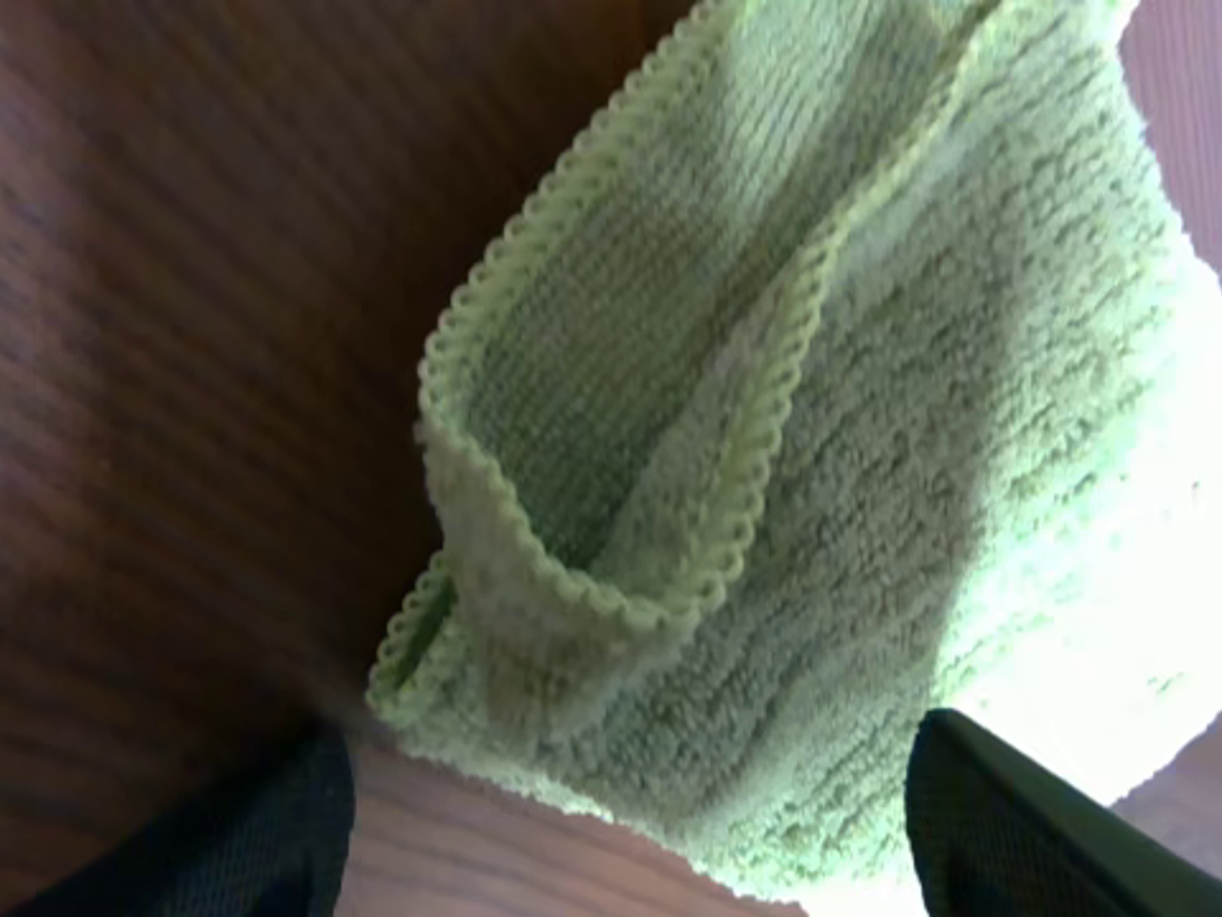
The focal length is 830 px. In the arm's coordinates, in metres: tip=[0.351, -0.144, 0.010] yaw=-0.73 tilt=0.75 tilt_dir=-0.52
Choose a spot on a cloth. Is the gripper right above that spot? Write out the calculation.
Cloth: pixel (856, 467)
Going straight down, the gripper lands at: (604, 753)
Error right in the picture ≈ 0.024 m
Error up in the picture ≈ 0.033 m
Picture right, in the arm's axes = (cos(yaw), sin(yaw)) = (cos(-0.73), sin(-0.73)) = (0.745, -0.667)
Picture up, in the arm's axes = (-sin(yaw), cos(yaw)) = (0.667, 0.745)
Move = error right · picture right + error up · picture up = 0.024 · (0.745, -0.667) + 0.033 · (0.667, 0.745) = (0.040, 0.009) m
Goal = tip + move = (0.351, -0.144) + (0.040, 0.009) = (0.391, -0.135) m
Length of the move = √(0.040² + 0.009²) = 0.041 m
Lined up (within 0.02 m)? 0.041 ≥ 0.02, so no
